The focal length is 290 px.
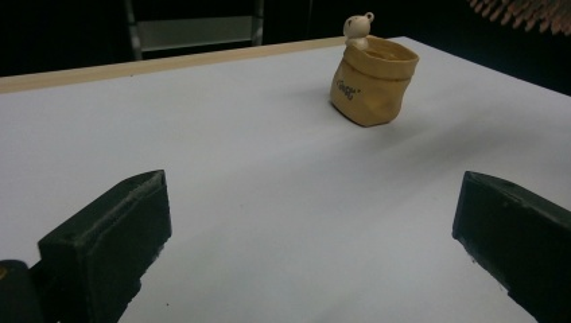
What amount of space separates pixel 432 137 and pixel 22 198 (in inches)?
14.93

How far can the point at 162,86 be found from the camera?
13.70 inches

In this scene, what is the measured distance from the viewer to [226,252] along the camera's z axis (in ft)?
0.62

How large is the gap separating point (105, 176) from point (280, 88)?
0.762 feet

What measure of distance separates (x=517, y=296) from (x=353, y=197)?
17.4cm

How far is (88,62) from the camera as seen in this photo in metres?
1.26

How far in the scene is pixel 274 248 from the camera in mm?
195

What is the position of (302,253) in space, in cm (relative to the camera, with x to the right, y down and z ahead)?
(1.1, 6.1, 19.5)

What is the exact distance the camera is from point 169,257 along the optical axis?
0.18 meters

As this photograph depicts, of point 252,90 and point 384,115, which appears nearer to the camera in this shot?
point 384,115

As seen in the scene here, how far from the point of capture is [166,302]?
0.16m

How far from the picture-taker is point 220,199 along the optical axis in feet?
0.73

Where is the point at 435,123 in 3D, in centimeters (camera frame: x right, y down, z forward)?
(18.6, -4.8, 36.1)

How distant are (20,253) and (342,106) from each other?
0.30 m

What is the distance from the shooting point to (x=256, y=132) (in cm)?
29.8

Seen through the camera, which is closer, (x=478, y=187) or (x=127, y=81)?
(x=478, y=187)

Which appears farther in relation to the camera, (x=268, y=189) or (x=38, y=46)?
(x=38, y=46)

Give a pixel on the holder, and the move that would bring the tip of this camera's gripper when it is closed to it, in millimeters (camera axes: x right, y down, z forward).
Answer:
(372, 84), offset (79, -87, 186)
